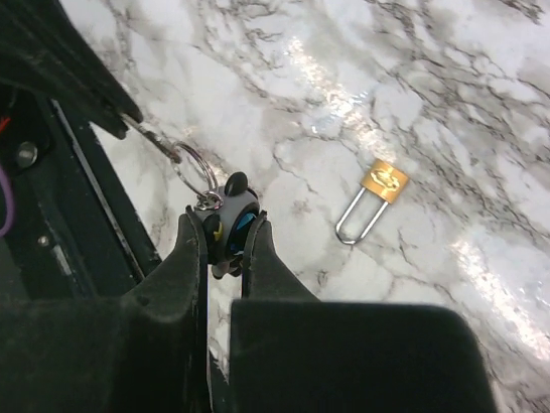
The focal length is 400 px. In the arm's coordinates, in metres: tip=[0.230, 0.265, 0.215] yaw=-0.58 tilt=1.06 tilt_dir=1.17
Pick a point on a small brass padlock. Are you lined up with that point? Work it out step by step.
Small brass padlock: at (384, 180)
Spot straight below the gripper: (312, 233)
Gap right in the picture ≈ 0.060 m
Gap up in the picture ≈ 0.039 m
Picture right, in the arm's axes = (cos(yaw), sin(yaw)) = (cos(-0.58), sin(-0.58)) = (0.836, -0.548)
Picture up, in the arm's axes = (-sin(yaw), cos(yaw)) = (0.548, 0.836)
Move = gap right * picture right + gap up * picture up = 0.060 * (0.836, -0.548) + 0.039 * (0.548, 0.836) = (0.072, 0.000) m
New position = tip + move = (0.230, 0.265) + (0.072, 0.000) = (0.302, 0.265) m
Length of the move = sqrt(0.072^2 + 0.000^2) = 0.072 m
Lined up (within 0.02 m)? 0.072 >= 0.02, so no
